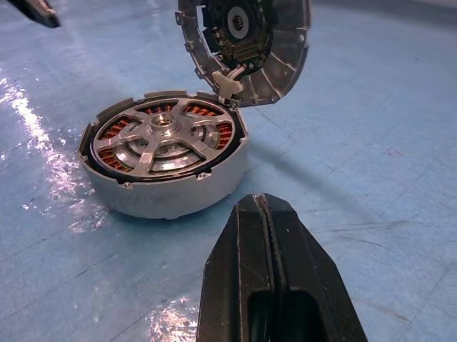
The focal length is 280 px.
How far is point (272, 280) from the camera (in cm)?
6.3
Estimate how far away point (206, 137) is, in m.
0.17
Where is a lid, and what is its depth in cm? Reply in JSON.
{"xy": [248, 50], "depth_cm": 16.0}
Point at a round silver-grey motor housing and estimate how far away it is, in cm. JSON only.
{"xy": [164, 154], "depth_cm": 15.5}
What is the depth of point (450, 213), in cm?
15.8
